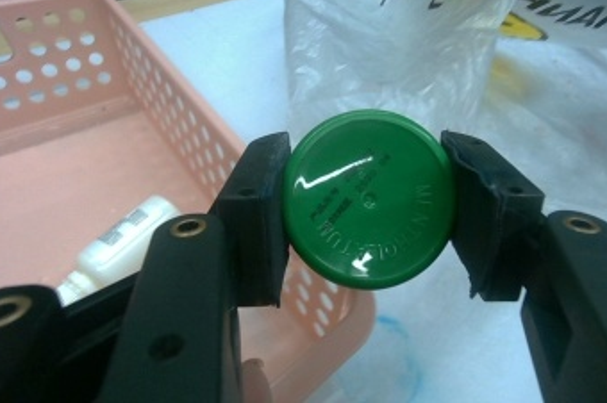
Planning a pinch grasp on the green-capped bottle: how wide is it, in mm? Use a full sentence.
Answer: A grasp on the green-capped bottle requires a jaw opening of about 36 millimeters.
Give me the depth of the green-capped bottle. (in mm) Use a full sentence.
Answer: The range from the camera to the green-capped bottle is 82 millimeters.
